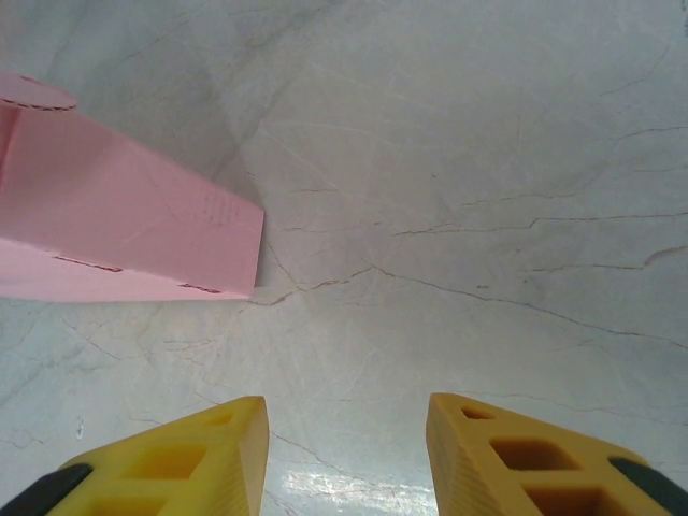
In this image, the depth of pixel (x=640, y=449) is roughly 0.13 metres.
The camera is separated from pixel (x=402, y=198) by 0.17 metres.
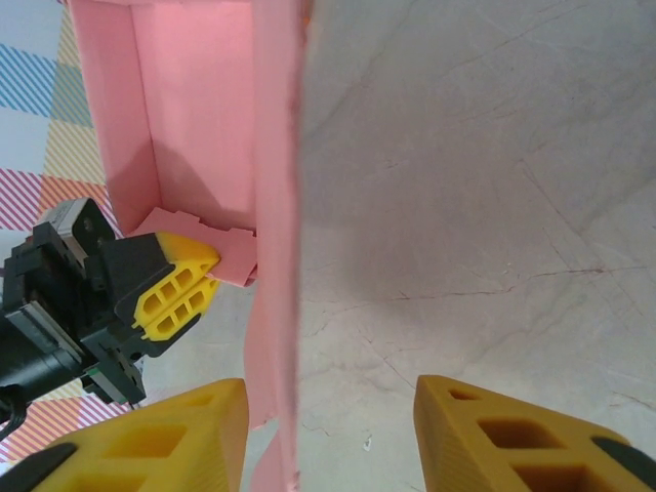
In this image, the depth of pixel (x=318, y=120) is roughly 0.31 metres.
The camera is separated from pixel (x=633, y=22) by 0.15 metres.
